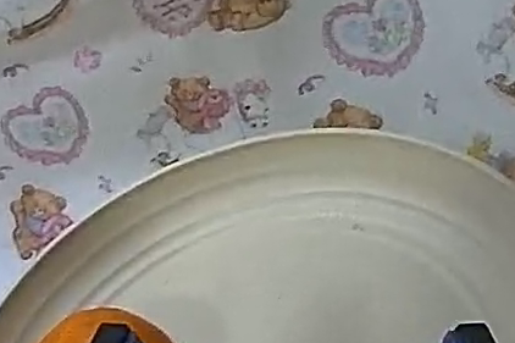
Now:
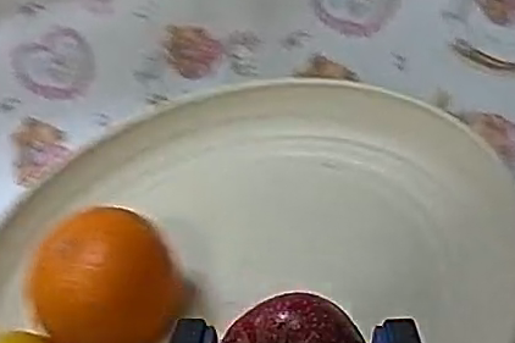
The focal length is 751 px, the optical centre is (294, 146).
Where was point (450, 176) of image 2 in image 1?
[496, 242]
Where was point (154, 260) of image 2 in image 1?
out of view
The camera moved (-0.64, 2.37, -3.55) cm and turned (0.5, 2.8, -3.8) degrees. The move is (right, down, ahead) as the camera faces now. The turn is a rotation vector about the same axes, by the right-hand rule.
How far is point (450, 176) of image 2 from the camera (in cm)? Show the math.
Match in image 1: (496, 242)
Lens distortion: too large to triangulate
Depth by eye ≈ 25.5 cm
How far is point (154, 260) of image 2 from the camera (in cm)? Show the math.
Match in image 1: out of view, so can't triangulate
Depth by eye ≈ 22.6 cm
